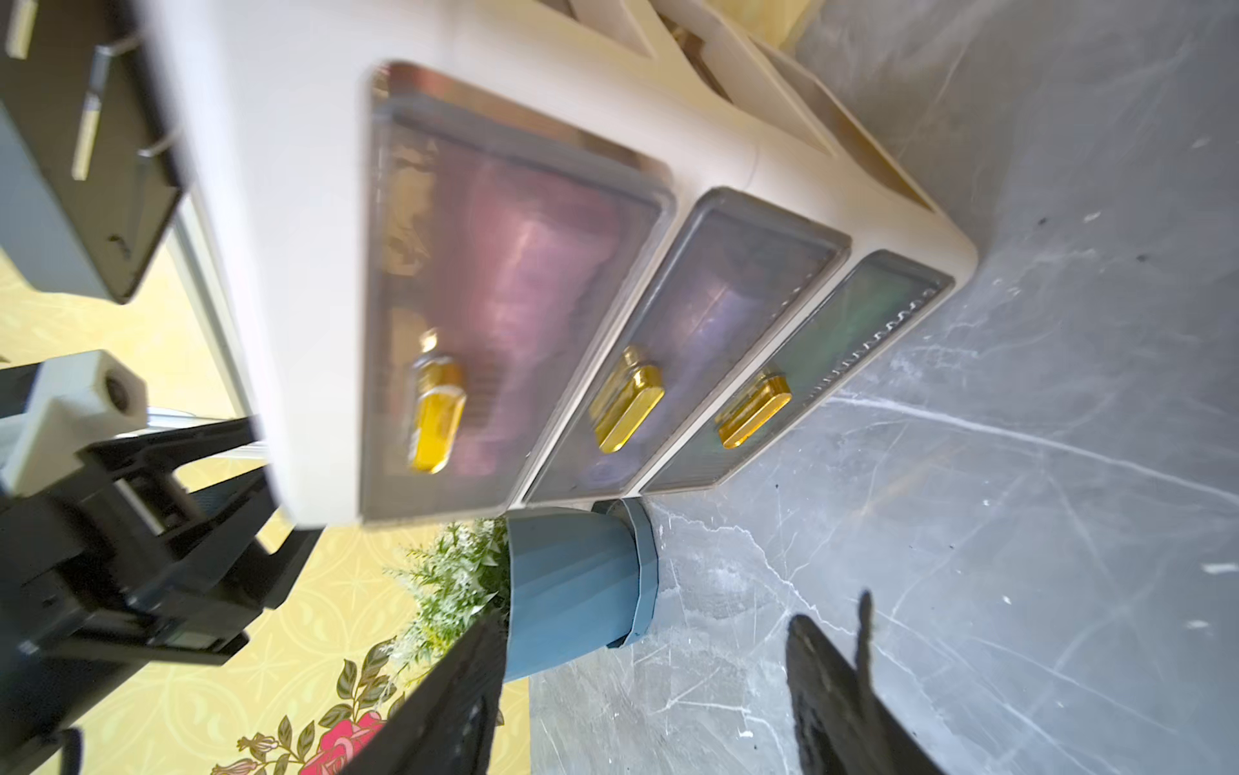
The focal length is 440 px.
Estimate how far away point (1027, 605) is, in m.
0.17
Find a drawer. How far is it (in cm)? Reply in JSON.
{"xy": [750, 256], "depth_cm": 14.0}
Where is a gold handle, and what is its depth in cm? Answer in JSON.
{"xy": [768, 396], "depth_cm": 20.5}
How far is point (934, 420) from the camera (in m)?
0.20
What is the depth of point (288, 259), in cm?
9.9
